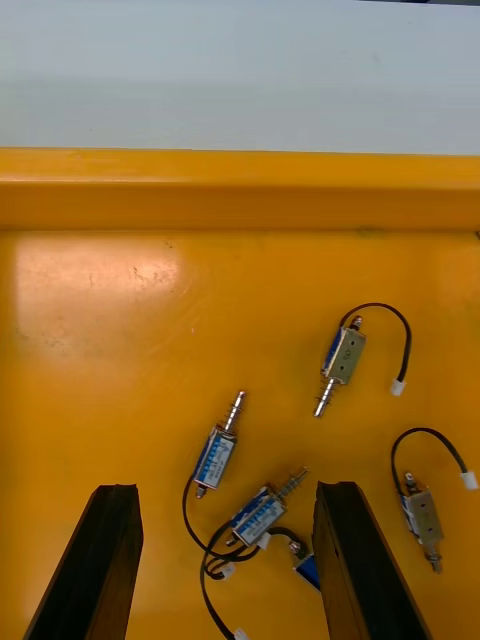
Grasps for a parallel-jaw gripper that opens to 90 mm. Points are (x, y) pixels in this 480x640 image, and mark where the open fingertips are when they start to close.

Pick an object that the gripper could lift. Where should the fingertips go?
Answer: [[302, 359], [360, 384]]

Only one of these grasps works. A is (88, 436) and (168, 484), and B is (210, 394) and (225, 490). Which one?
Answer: B

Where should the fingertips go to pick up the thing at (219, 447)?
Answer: [[189, 430], [248, 457]]

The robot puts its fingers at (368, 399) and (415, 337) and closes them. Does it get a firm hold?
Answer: Yes

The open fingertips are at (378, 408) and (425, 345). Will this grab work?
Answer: No

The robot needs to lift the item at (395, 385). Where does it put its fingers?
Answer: [[375, 351], [412, 377]]

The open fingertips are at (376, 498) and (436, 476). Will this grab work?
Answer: No

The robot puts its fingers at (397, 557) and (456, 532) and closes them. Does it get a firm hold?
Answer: Yes

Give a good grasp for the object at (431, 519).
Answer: [[388, 532], [446, 509]]

